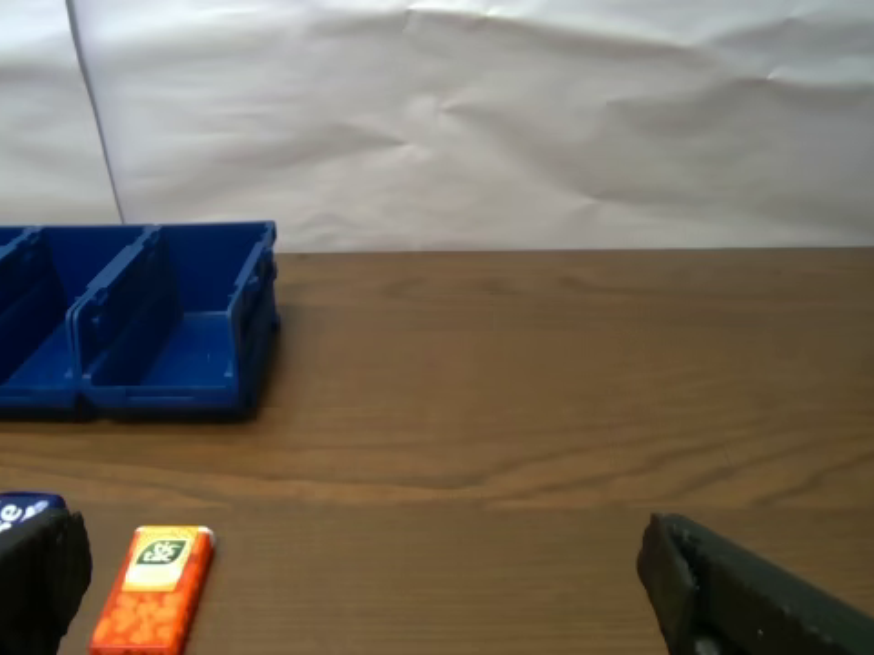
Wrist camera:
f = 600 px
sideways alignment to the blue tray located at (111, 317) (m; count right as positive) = -0.17
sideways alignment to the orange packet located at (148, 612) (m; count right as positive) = -0.10
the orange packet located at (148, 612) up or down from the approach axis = down
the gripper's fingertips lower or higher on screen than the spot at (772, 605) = higher
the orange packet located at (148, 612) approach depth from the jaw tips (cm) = 9
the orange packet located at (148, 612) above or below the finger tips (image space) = below
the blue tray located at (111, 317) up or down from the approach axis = down
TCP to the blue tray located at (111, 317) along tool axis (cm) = 27
